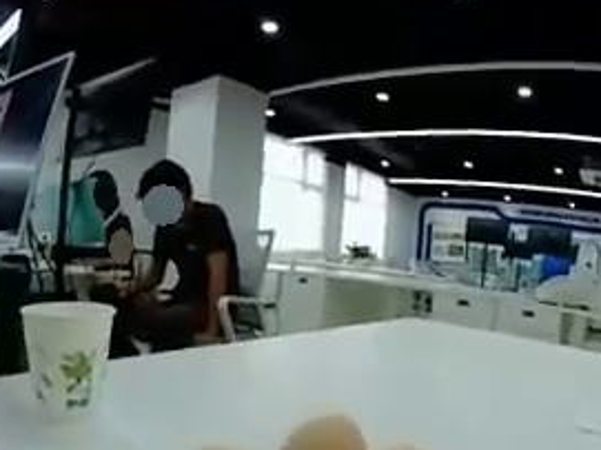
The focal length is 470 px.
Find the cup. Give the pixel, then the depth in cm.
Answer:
(67, 384), 28.0 cm

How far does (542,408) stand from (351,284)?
295.3cm

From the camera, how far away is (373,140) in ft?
19.183

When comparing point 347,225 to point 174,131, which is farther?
point 347,225

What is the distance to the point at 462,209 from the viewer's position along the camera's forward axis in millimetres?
5855

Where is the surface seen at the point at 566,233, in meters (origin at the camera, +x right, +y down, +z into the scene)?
(3.177, -0.076, 5.011)

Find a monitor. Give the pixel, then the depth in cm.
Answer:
(3, 171), 47.6 cm

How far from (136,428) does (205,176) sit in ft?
13.661

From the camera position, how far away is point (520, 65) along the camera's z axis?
367.0 cm

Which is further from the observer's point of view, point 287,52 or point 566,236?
point 566,236

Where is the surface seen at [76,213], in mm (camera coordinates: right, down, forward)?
(-823, -75, 1614)

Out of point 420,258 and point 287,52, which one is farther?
point 420,258

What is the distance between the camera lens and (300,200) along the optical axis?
5809 millimetres

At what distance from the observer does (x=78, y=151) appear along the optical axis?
1726 millimetres

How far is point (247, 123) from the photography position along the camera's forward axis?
15.506 feet

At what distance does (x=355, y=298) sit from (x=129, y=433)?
10.333 ft

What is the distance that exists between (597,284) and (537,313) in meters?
0.649

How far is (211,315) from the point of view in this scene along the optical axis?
1907 mm

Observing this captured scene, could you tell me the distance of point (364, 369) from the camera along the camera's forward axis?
1.767 feet
